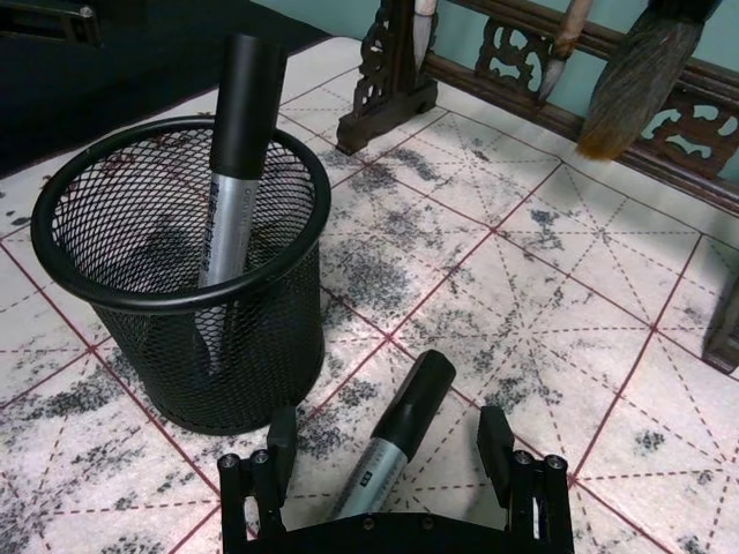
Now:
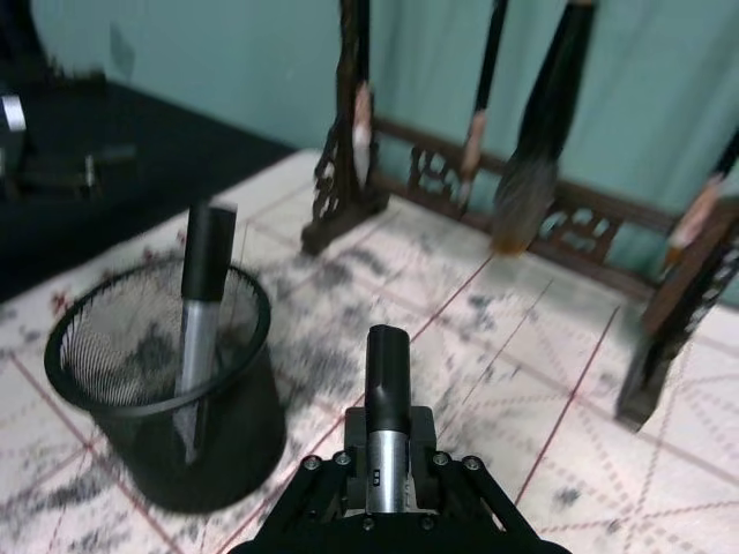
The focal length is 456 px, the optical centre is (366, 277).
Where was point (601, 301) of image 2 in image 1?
[683, 227]
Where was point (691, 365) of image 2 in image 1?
out of view
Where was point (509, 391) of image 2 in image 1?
[582, 319]
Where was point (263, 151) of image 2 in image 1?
[292, 31]
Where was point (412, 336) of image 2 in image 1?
[468, 250]
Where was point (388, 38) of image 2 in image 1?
out of view
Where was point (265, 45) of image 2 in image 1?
out of view
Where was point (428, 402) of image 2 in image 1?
[489, 324]
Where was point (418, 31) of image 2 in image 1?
out of view
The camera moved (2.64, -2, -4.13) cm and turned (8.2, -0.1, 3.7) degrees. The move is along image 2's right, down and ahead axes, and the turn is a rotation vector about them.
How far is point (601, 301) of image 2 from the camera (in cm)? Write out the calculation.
Same point in image 1: (683, 227)
Lens distortion: small
With the camera's turn undone = (683, 227) rotated by (-8.2, 0.1, -3.7) degrees = (680, 272)
Disparity in x = 680 - 601 = 79 px
Pixels from centre = 680 - 366 = 314 px
Depth = (focal length * move right - pixels from centre * move ahead) / disparity = (456 * 2.64 - 314 * (-4.13)) / 79 = (1203.84 - (-1296.82)) / 79 = 2500.66 / 79 = 31.7 cm
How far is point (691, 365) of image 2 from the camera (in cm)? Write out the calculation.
Same point in image 1: out of view, so can't triangulate
Estimated depth ~ 27.3 cm
